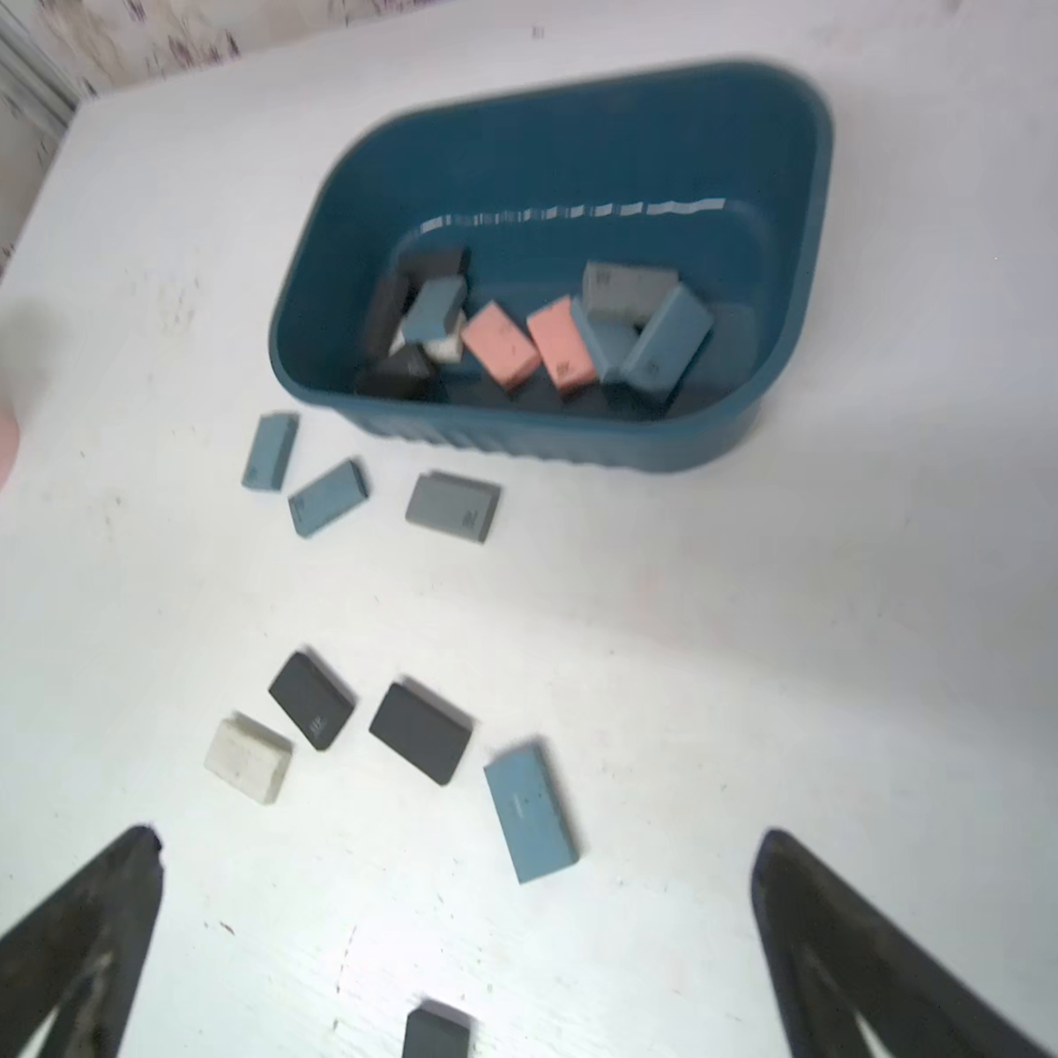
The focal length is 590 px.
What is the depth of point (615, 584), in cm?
26.7
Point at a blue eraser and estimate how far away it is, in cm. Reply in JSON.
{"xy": [524, 799], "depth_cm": 24.7}
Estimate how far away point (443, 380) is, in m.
0.33
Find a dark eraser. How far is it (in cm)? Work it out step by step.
Position in the image: (307, 692)
Opposite edges: (281, 670), (340, 730)
Apparent span = √((340 − 281)² + (730 − 670)²) = 84 px
Physical span ≈ 4.5 cm
Depth = focal length × physical span ÷ apparent span = 590 × 4.5 ÷ 84 = 31.6 cm
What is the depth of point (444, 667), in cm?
28.8
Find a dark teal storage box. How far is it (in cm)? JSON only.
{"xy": [671, 170], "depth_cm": 29.4}
